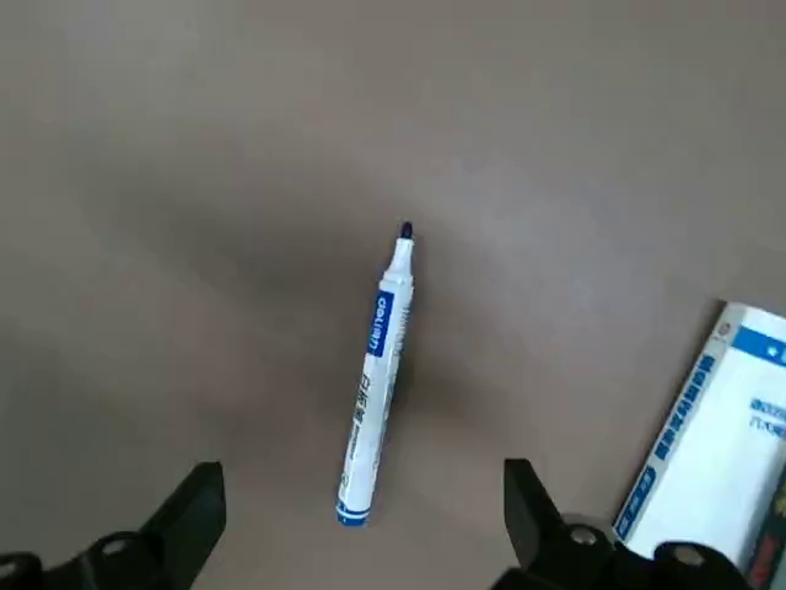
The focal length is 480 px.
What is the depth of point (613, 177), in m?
0.199
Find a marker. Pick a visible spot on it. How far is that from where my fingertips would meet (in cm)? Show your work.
Where the fingertips would meet: pixel (368, 463), depth ~ 15.6 cm
Marker: pixel (394, 295), depth ~ 19.9 cm
Ahead = object depth - fingertip depth = 19.9 - 15.6 = 4.3 cm
Right of the fingertips ~ 0.9 cm
Down from the fingertips ~ -5.5 cm
Total distance = sqrt(ahead**2 + right**2 + down**2) = sqrt(4.3**2 + 0.9**2 + (-5.5)**2) = 7.0 cm
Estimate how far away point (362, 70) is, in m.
0.203
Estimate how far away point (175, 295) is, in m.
0.219
